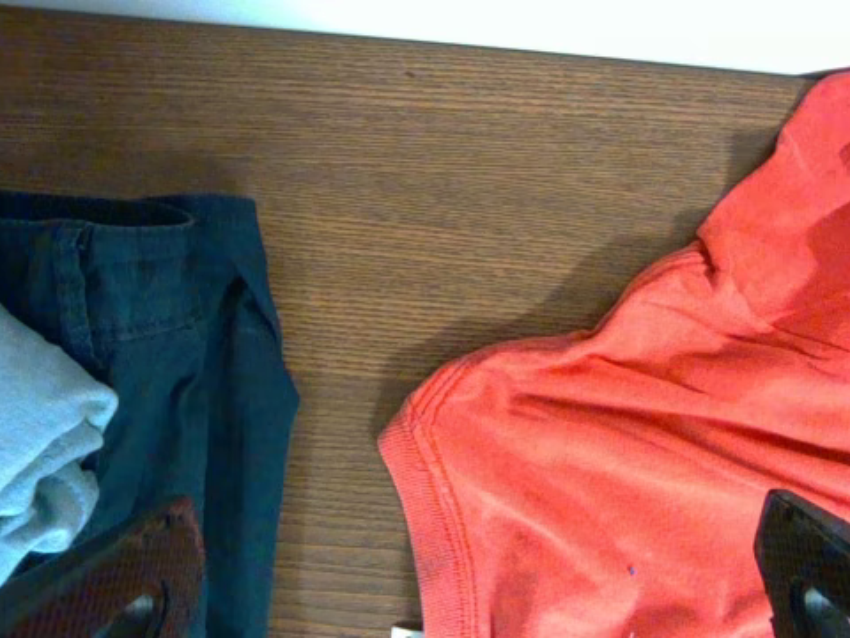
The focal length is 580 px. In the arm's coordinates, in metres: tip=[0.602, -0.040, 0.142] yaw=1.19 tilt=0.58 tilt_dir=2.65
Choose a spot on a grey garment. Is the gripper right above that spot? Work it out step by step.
Grey garment: pixel (15, 410)
Where the gripper would land: (456, 444)
Offset right in the image ≈ -0.123 m
Offset up in the image ≈ 0.016 m
Image right, in the arm's axes = (cos(yaw), sin(yaw)) = (cos(1.19), sin(1.19)) = (0.372, 0.928)
Image up, in the arm's axes = (-sin(yaw), cos(yaw)) = (-0.928, 0.372)
Move = offset right × image right + offset up × image up = -0.123 × (0.372, 0.928) + 0.016 × (-0.928, 0.372) = (-0.061, -0.108) m
New position = tip + move = (0.602, -0.040) + (-0.061, -0.108) = (0.541, -0.148) m
Length of the move = √((-0.061)² + (-0.108)²) = 0.124 m
Lined up (within 0.02 m)? 0.124 ≥ 0.02, so no
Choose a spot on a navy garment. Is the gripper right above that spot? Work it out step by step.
Navy garment: pixel (130, 277)
Where the gripper would land: (456, 444)
Offset right in the image ≈ -0.108 m
Offset up in the image ≈ 0.058 m
Image right, in the arm's axes = (cos(yaw), sin(yaw)) = (cos(1.19), sin(1.19)) = (0.372, 0.928)
Image up, in the arm's axes = (-sin(yaw), cos(yaw)) = (-0.928, 0.372)
Move = offset right × image right + offset up × image up = -0.108 × (0.372, 0.928) + 0.058 × (-0.928, 0.372) = (-0.094, -0.079) m
New position = tip + move = (0.602, -0.040) + (-0.094, -0.079) = (0.508, -0.119) m
Length of the move = √((-0.094)² + (-0.079)²) = 0.123 m
Lined up (within 0.02 m)? 0.123 ≥ 0.02, so no
